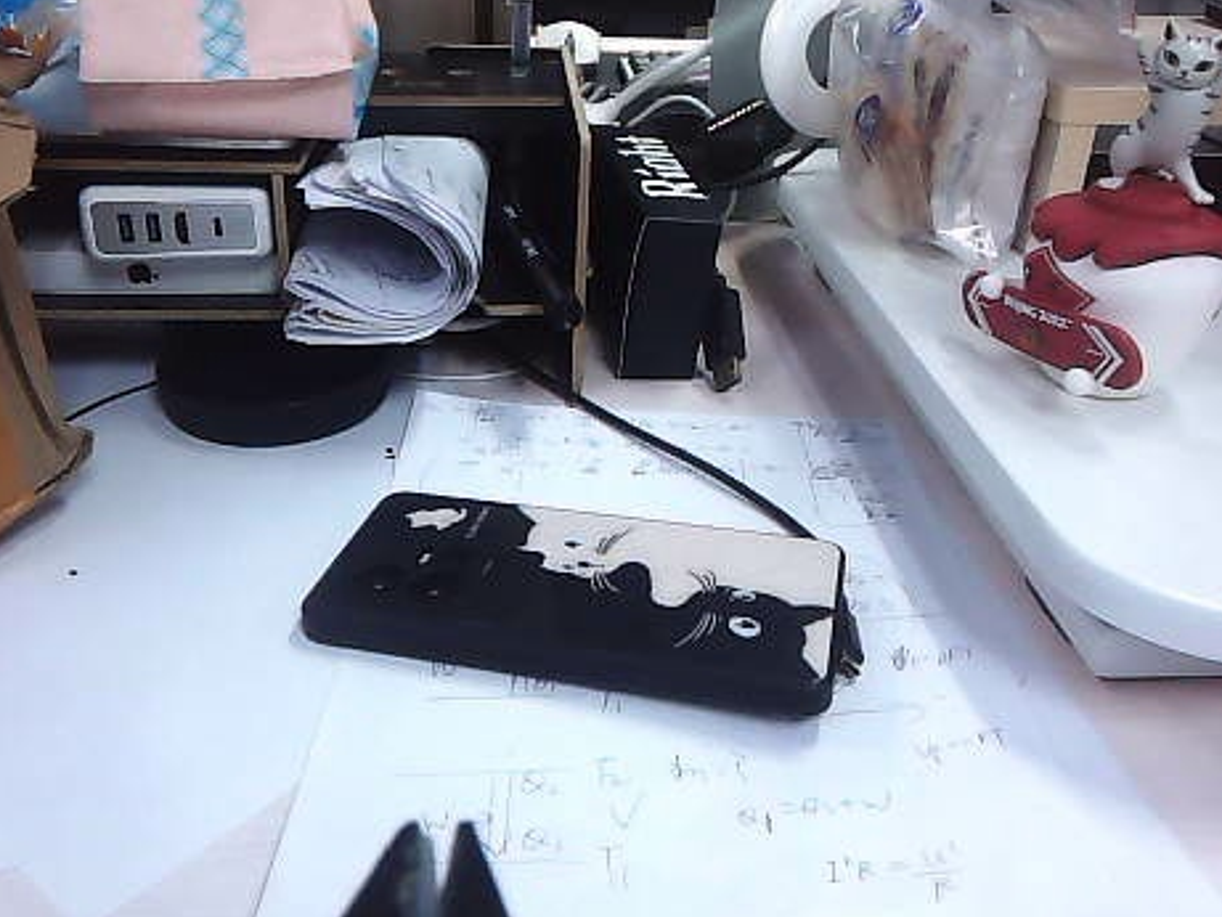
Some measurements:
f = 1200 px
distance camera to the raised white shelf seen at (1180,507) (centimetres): 36.7
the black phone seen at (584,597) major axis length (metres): 0.172
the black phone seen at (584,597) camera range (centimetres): 38.6
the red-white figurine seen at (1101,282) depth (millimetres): 386
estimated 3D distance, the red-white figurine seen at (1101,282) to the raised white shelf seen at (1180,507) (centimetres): 7.4
